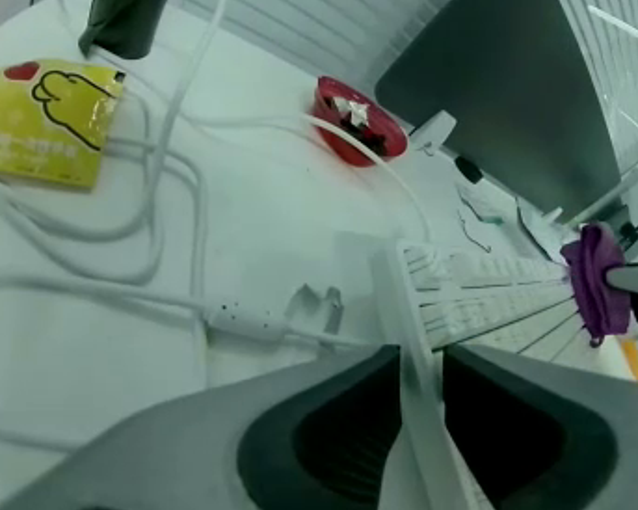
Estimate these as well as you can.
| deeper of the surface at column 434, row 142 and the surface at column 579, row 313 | surface at column 434, row 142 |
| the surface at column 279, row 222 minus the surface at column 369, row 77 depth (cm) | -15.4 |
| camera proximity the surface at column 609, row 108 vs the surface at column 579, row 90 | surface at column 579, row 90 |
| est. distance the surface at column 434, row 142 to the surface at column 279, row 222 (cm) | 27.5 |
